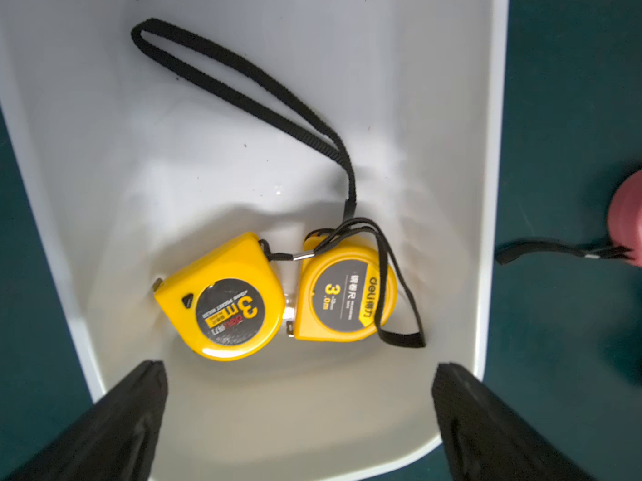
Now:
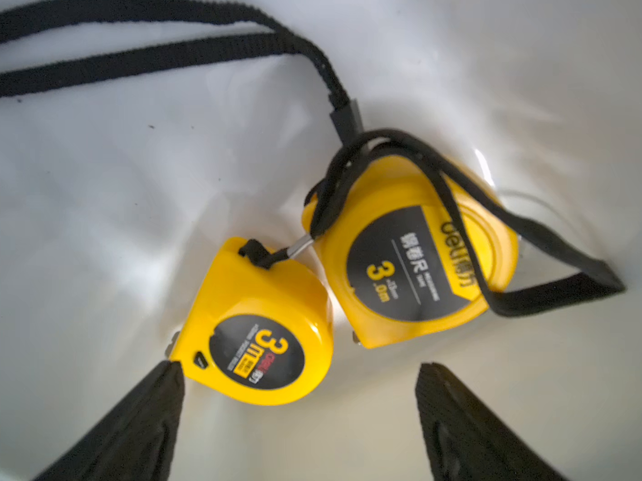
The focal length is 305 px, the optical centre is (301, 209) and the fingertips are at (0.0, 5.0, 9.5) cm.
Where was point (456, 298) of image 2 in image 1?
[358, 322]
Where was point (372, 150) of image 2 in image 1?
[362, 227]
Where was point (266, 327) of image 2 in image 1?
[250, 296]
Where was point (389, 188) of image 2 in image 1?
[358, 248]
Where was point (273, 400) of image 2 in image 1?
[214, 354]
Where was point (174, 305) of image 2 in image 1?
[167, 256]
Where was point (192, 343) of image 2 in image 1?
[190, 286]
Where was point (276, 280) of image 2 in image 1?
[271, 269]
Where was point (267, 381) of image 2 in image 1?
[222, 336]
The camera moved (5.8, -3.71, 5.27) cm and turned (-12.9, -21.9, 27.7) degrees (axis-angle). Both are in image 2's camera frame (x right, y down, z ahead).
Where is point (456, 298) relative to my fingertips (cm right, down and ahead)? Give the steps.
In image 1: (358, 322)
Lens distortion: small
With the camera's turn undone = (358, 322) rotated by (12.9, 21.9, -27.7) degrees = (524, 190)
Disparity in y = 190 - 298 = -108 px
Pixels from centre = 190 - 209 = -19 px
Depth = (focal length · move down - pixels from centre · move ahead) / disparity = (305 · (-3.71) - (-19) · 5.27) / (-108) = (-1131.55 - (-100.13)) / (-108) = -1031.42 / (-108) = 9.6 cm
Right of the camera ≈ 4.8 cm
Down from the camera ≈ 2.6 cm
From the fingertips = (right, down, depth) - fingertips = (4.8, 2.6, 9.6) - (0.0, 5.0, 9.5) = (4.8, -2.4, 0.1) cm
Between the fingers? no
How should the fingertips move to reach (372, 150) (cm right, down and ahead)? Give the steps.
In image 1: (362, 227)
Lens distortion: small
With the camera's turn undone = (362, 227) rotated by (12.9, 21.9, -27.7) degrees = (483, 88)
Disparity in x = 483 - 372 = 111 px
Pixels from centre = 483 - 301 = 182 px
Depth = (focal length · move right - pixels from centre · move ahead) / disparity = (305 · 5.8 - 182 · 5.27) / 111 = (1769 - 959.14) / 111 = 809.86 / 111 = 7.3 cm
Right of the camera = (x - centre x) · depth / focal length = (372 - 301) · 7.3 / 305 = 1.7 cm
Down from the camera = (y - centre y) · depth / focal length = (150 - 209) · 7.3 / 305 = -1.4 cm
From the fingertips = (right, down, depth) - fingertips = (1.7, -1.4, 7.3) - (0.0, 5.0, 9.5) = (1.7, -6.4, -2.2) cm
Between the fingers? no
